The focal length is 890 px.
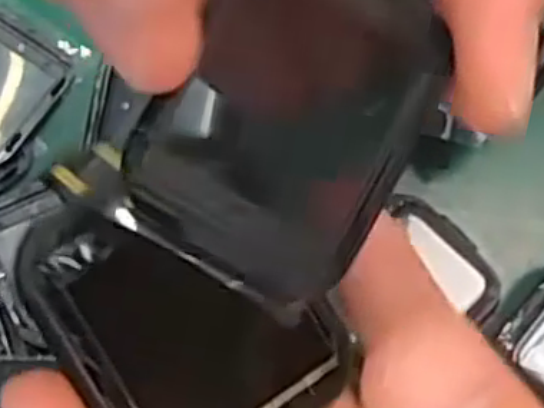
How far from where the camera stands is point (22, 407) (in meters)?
0.109

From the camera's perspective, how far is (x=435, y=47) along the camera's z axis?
0.384 ft

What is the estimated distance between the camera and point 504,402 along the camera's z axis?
0.347ft

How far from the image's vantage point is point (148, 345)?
0.404 feet

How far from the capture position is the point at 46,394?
112mm
